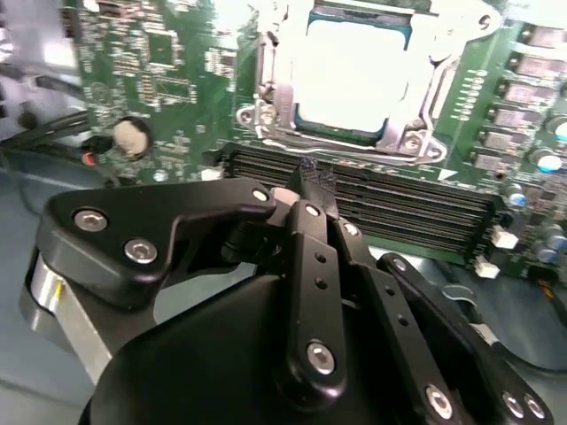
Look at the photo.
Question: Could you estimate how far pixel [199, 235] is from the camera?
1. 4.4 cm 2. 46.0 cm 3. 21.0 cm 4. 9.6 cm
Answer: 4. 9.6 cm

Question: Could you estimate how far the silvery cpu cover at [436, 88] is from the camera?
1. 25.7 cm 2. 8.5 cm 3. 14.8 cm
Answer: 3. 14.8 cm

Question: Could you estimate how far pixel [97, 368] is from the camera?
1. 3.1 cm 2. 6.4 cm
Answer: 2. 6.4 cm

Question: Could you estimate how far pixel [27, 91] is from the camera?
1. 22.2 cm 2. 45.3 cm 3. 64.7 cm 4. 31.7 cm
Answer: 1. 22.2 cm

